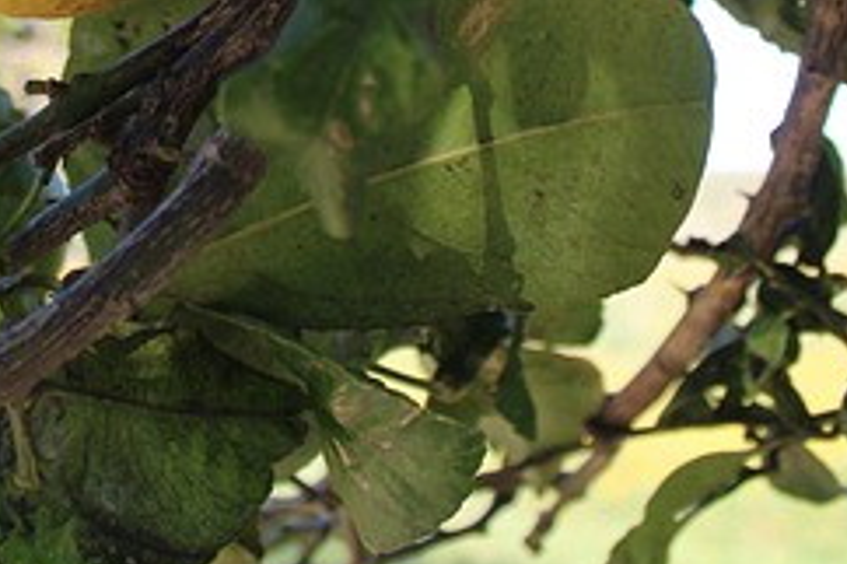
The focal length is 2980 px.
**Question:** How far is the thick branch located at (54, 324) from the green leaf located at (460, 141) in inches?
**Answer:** I'd say 3.6 inches.

